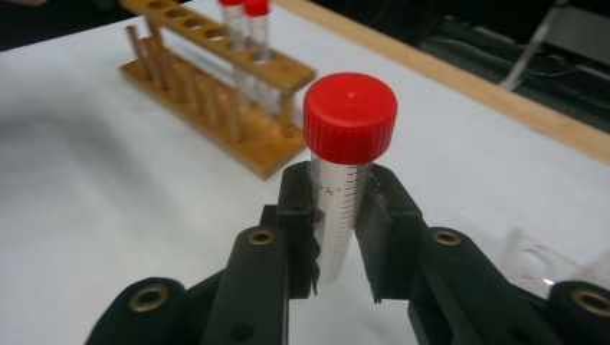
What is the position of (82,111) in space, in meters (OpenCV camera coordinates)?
(-0.240, -0.066, 0.337)

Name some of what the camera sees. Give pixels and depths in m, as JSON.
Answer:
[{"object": "red cap", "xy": [351, 114], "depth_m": 0.058}]

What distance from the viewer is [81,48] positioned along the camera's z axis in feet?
1.383

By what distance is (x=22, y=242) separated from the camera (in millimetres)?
235

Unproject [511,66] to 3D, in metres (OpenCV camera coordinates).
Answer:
(1.110, -0.564, 1.663)

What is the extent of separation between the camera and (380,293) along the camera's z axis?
80 mm

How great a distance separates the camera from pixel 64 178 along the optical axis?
0.276 meters

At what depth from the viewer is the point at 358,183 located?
73mm

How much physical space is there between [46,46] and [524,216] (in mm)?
600

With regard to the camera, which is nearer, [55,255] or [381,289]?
[381,289]

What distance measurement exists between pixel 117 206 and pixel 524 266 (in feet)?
1.103

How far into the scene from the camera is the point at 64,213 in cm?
25.3

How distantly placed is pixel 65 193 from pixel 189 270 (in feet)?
0.450

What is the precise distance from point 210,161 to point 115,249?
10.9 cm

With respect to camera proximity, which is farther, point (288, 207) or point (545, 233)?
point (545, 233)

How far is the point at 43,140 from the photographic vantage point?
30.5 cm

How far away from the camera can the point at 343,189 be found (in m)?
0.073

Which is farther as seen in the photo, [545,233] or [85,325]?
[545,233]
